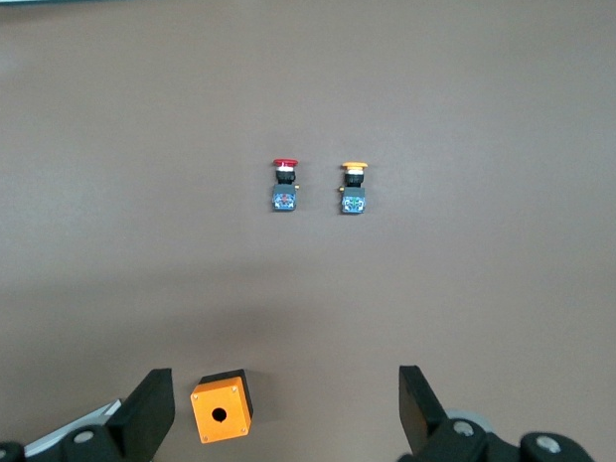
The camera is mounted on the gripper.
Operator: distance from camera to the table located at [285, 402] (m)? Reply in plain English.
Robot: Seen from the camera, the table located at [285, 402] lies at a depth of 0.625 m.
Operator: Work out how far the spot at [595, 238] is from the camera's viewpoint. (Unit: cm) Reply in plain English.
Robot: The depth of the spot at [595, 238] is 60.9 cm.
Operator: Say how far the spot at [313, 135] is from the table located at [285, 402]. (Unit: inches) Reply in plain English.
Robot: The table located at [285, 402] lies at a distance from the spot at [313, 135] of about 17.1 in.
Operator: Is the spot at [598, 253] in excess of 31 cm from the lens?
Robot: Yes
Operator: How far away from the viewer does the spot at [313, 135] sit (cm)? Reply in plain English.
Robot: The camera sees the spot at [313, 135] at a depth of 60.1 cm.
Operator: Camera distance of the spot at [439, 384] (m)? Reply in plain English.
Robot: Relative to the camera, the spot at [439, 384] sits at a depth of 0.622 m.
